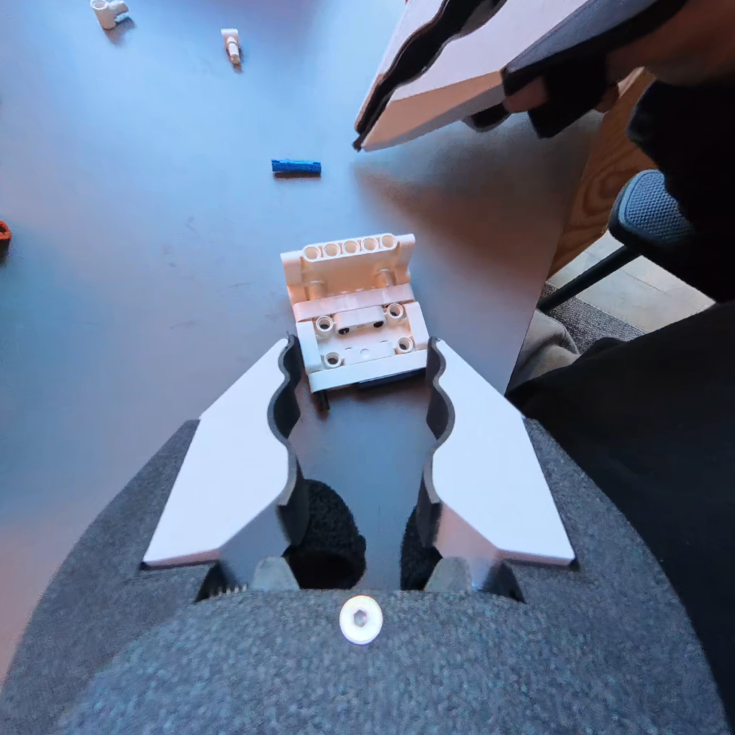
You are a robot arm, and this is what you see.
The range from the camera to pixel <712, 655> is 0.109 m.
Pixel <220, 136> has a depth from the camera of 0.175 m.
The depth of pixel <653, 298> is 1.107 m.
